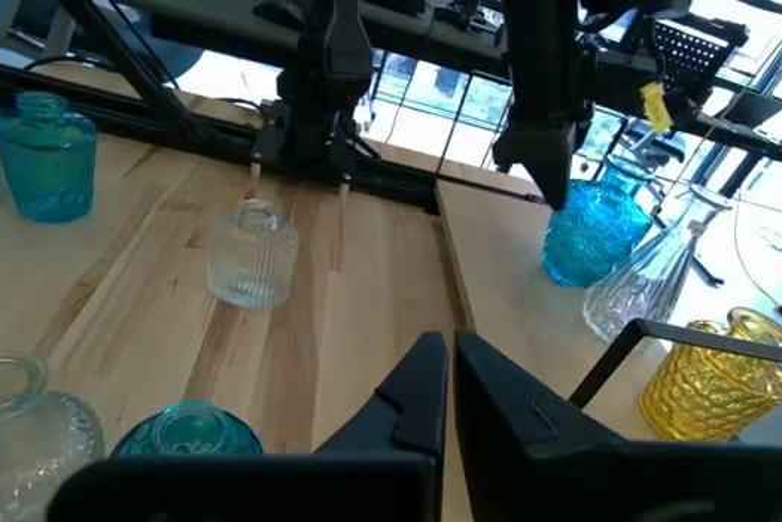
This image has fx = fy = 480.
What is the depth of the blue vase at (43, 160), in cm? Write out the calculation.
Actual size ≈ 10.4 cm
Edges: (43, 93), (43, 221)
Apparent size = 221 - 93 = 128 px
Depth = focal length * actual size / apparent size = 480 * 10.4 / 128 = 39.0 cm
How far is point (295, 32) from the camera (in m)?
0.902
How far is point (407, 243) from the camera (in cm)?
55.7
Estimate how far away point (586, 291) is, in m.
0.492
